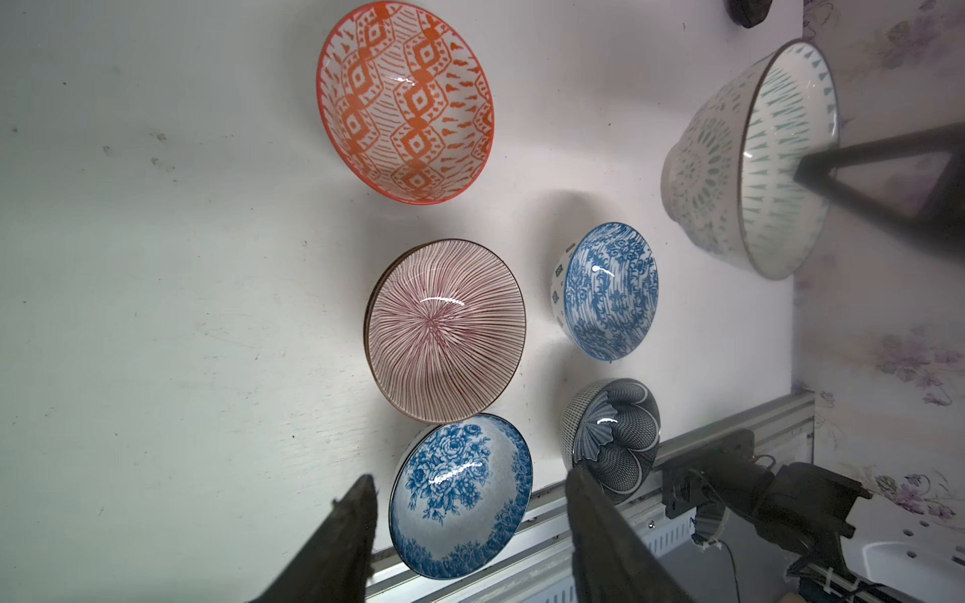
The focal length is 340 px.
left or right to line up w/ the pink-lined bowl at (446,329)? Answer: Left.
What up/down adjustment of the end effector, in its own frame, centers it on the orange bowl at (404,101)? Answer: Up: 97 millimetres.
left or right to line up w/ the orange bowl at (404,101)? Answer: Left.
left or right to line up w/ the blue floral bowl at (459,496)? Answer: Left.
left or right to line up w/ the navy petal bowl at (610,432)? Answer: Right.
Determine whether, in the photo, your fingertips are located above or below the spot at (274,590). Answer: Above.
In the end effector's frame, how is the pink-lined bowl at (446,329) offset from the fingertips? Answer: Left: 24 millimetres, then down: 55 millimetres, then forward: 168 millimetres.
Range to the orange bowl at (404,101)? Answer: 260 millimetres.
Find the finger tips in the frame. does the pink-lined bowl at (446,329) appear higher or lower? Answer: Higher.
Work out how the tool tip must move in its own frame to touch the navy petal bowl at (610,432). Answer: Right: 146 millimetres, then down: 200 millimetres, then forward: 204 millimetres.
